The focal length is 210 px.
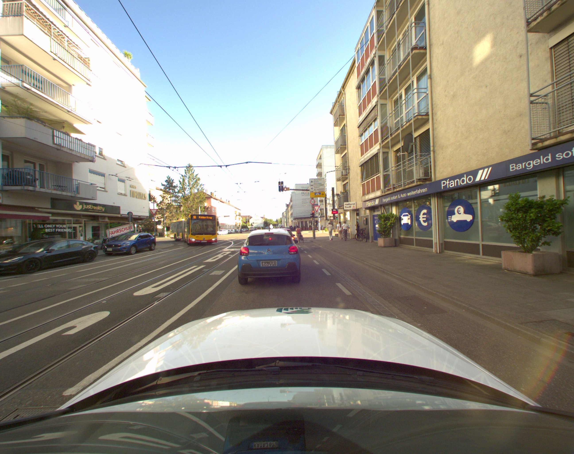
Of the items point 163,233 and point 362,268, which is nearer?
point 362,268

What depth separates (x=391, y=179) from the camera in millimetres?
11745

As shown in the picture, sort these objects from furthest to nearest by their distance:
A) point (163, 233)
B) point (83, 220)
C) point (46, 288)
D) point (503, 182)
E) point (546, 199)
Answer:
point (163, 233) → point (83, 220) → point (503, 182) → point (46, 288) → point (546, 199)

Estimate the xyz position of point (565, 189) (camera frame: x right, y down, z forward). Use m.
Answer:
(6.48, -0.85, 5.07)

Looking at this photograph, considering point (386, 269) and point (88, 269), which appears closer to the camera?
point (386, 269)

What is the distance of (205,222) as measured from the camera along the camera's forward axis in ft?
68.3

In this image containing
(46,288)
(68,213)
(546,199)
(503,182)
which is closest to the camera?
(546,199)

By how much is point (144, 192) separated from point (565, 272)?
2995cm

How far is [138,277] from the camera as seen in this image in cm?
712

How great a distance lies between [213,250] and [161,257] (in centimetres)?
350

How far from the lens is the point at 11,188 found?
1157 centimetres

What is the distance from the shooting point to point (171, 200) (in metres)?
61.0

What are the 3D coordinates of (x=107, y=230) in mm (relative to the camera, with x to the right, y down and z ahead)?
(-17551, 444, 20528)

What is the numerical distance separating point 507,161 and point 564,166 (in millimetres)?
991

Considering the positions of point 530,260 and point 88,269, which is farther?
point 88,269

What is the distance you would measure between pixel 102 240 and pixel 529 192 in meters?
28.1

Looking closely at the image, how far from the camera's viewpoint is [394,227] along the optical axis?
1231 cm

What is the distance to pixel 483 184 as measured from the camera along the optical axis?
7.42 m

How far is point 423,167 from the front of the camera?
935cm

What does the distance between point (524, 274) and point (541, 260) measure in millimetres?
478

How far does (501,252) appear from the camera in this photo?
556cm

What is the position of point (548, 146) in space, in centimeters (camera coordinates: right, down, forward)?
(581, -177, 484)

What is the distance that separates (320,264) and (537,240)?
6.08m
